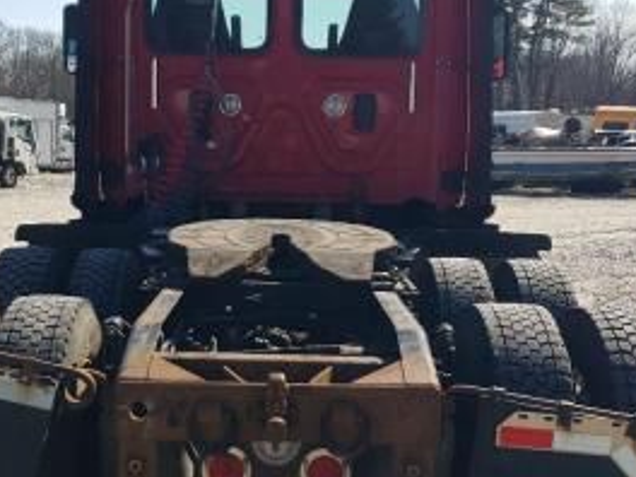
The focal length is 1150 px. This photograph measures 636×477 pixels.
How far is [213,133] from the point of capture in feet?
22.1

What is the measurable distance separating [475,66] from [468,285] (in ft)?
7.43

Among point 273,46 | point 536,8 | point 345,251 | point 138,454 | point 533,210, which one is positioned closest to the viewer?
point 138,454

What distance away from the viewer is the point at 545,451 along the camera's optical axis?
3.41 m

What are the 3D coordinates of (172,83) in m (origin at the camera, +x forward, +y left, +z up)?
(6.74, 0.86, 0.91)

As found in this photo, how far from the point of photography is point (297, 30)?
6.66m

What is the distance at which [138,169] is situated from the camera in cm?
684

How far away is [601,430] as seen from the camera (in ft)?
11.1

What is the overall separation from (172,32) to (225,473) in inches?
148

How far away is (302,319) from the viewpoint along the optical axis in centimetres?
478

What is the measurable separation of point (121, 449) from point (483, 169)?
12.7 ft

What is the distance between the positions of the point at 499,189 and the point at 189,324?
34.4 metres

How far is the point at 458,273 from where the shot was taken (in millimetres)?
4921

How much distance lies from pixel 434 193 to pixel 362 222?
465 mm

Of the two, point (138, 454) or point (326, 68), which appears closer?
point (138, 454)

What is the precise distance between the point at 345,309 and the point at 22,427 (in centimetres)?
171

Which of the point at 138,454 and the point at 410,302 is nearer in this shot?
the point at 138,454

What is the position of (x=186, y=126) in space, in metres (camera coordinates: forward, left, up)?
(6.75, 0.77, 0.66)

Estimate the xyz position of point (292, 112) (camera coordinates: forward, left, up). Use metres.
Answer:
(6.76, 0.15, 0.74)

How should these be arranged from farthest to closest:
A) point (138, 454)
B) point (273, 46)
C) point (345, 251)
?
point (273, 46), point (345, 251), point (138, 454)

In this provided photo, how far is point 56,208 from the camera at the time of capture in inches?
1098

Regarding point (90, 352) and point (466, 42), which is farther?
point (466, 42)

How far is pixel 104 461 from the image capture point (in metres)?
3.70
